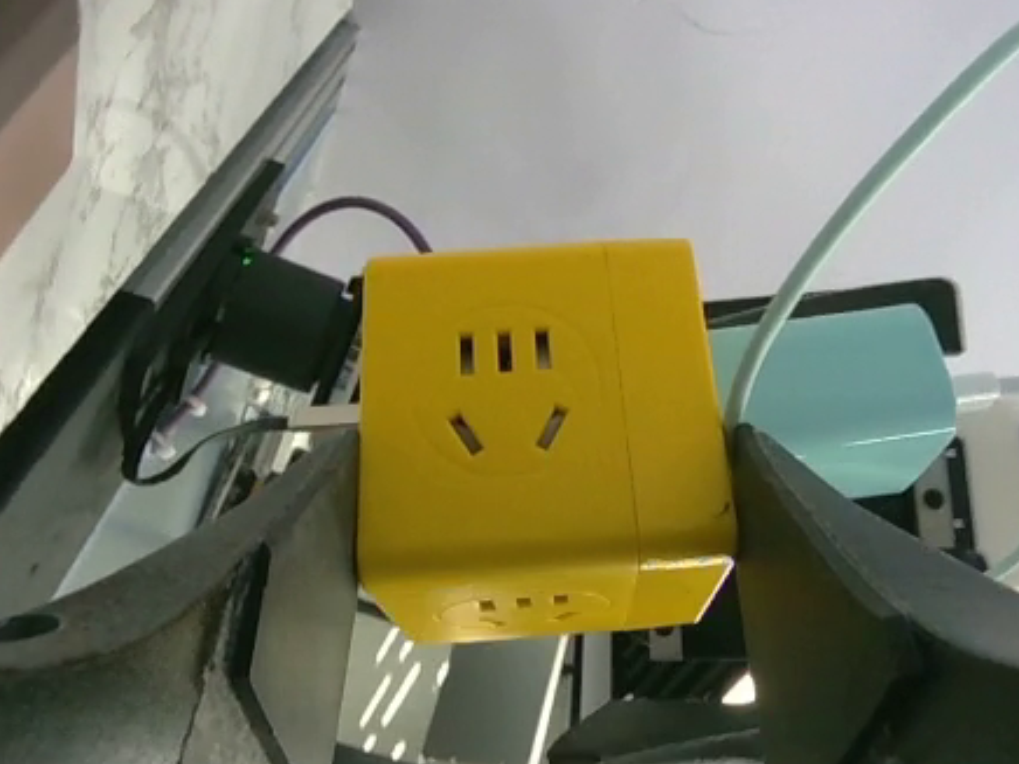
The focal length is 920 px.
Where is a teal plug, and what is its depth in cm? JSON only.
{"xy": [854, 396], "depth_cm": 17.7}
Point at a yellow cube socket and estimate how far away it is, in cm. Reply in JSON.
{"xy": [548, 482], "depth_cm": 14.1}
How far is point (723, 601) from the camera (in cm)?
27.9
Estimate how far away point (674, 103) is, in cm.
71.9
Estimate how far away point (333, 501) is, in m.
0.122
